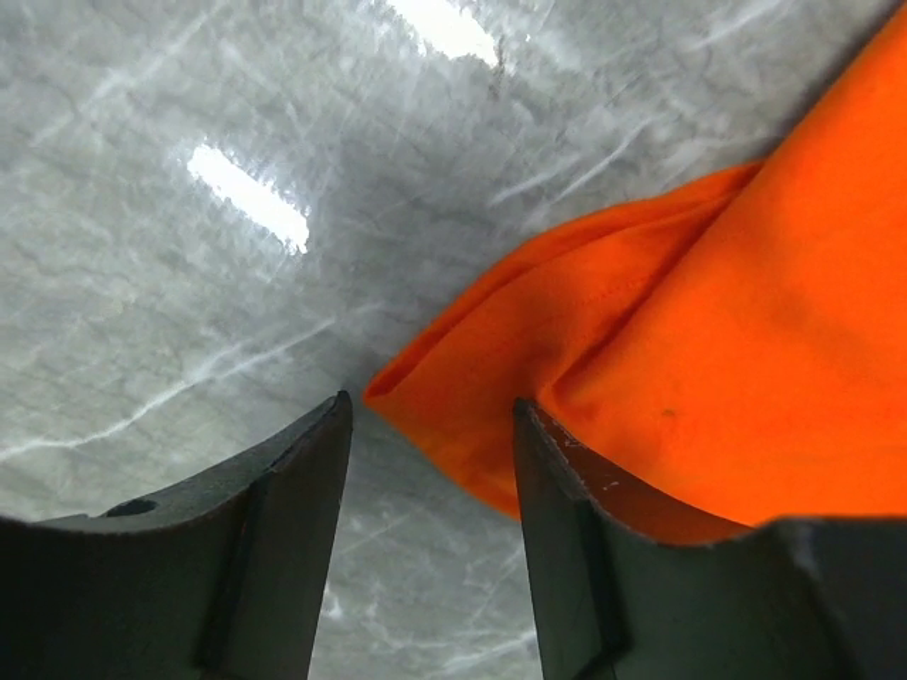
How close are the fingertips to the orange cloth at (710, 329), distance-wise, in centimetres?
Something like 7.6 centimetres.
